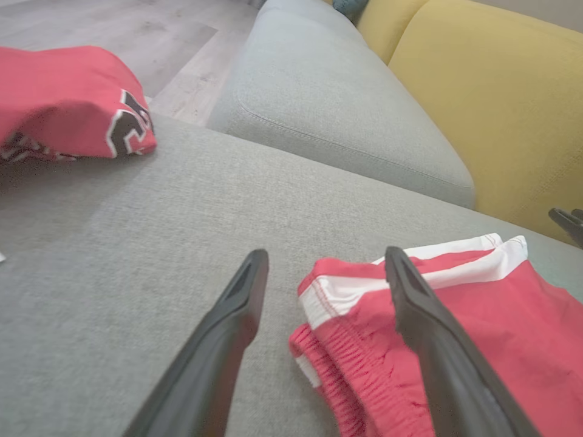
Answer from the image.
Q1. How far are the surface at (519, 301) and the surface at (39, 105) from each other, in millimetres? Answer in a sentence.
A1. The segment joining the surface at (519, 301) and the surface at (39, 105) has a length of 368 millimetres.

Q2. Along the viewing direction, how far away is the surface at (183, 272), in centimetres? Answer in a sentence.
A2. Along the camera's viewing axis, the surface at (183, 272) is 18.6 centimetres out.

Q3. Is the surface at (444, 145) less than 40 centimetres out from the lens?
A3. nope

